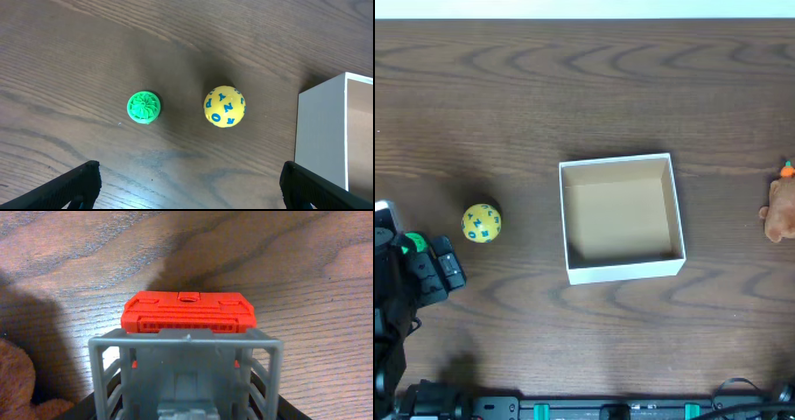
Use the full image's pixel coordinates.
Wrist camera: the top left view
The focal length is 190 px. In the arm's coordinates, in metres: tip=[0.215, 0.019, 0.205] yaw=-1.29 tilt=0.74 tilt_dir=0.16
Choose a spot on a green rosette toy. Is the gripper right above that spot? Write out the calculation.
Green rosette toy: pixel (143, 107)
Spot straight below the gripper: (172, 162)
Error right in the image: about -0.048 m
Error up in the image: about 0.083 m
Image right, in the arm's axes = (cos(yaw), sin(yaw)) = (cos(-1.29), sin(-1.29)) = (0.277, -0.961)
Image up, in the arm's axes = (-sin(yaw), cos(yaw)) = (0.961, 0.277)
Move = error right * image right + error up * image up = -0.048 * (0.277, -0.961) + 0.083 * (0.961, 0.277) = (0.066, 0.069) m
New position = tip + move = (0.215, 0.019) + (0.066, 0.069) = (0.281, 0.088) m
Length of the move = sqrt(0.066^2 + 0.069^2) = 0.095 m
Lined up (within 0.02 m)? 0.095 >= 0.02, so no
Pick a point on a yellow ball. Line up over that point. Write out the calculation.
Yellow ball: pixel (224, 107)
Spot straight below the gripper: (172, 162)
Error right in the image: about 0.069 m
Error up in the image: about 0.078 m
Image right, in the arm's axes = (cos(yaw), sin(yaw)) = (cos(-1.29), sin(-1.29)) = (0.277, -0.961)
Image up, in the arm's axes = (-sin(yaw), cos(yaw)) = (0.961, 0.277)
Move = error right * image right + error up * image up = 0.069 * (0.277, -0.961) + 0.078 * (0.961, 0.277) = (0.094, -0.045) m
New position = tip + move = (0.215, 0.019) + (0.094, -0.045) = (0.309, -0.026) m
Length of the move = sqrt(0.094^2 + (-0.045)^2) = 0.104 m
Already lined up (within 0.02 m)? 0.104 >= 0.02, so no
